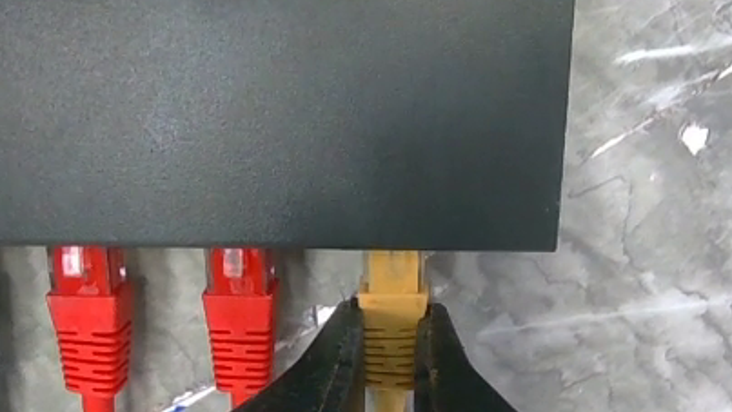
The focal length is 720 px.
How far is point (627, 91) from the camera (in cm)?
14.2
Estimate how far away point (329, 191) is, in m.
0.123
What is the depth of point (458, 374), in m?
0.099
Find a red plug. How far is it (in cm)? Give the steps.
Position in the image: (89, 298)
Edge pixels: (59, 343), (129, 343)
Size in the image = 129 - 59 = 70 px
True size ≈ 1.3 cm
Depth = focal length × true size / size in the image = 720 × 1.3 / 70 = 13.4 cm
